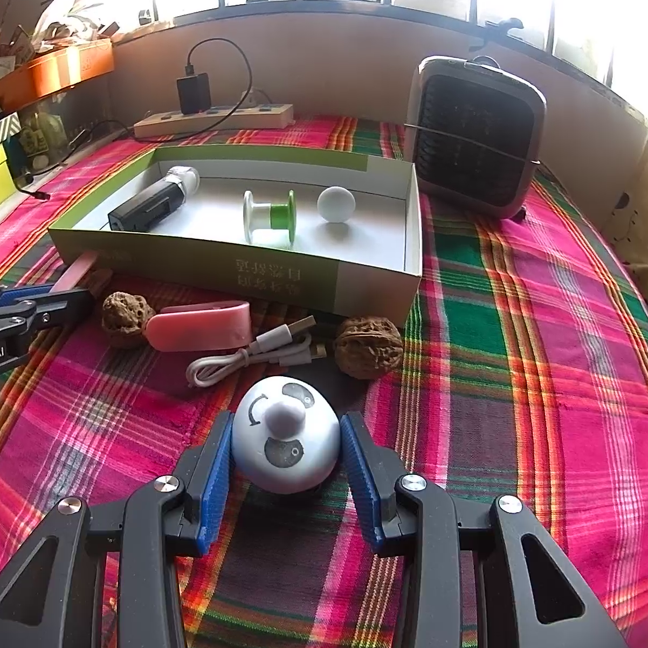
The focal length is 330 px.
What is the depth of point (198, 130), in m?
0.416
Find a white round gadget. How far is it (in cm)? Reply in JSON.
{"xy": [286, 436], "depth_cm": 10.2}
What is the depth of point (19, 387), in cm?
14.2
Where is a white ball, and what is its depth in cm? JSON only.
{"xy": [337, 202], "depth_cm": 20.8}
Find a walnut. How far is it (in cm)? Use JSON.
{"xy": [367, 343], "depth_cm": 13.1}
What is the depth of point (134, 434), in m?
0.129
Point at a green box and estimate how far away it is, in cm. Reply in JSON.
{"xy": [346, 277], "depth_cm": 14.7}
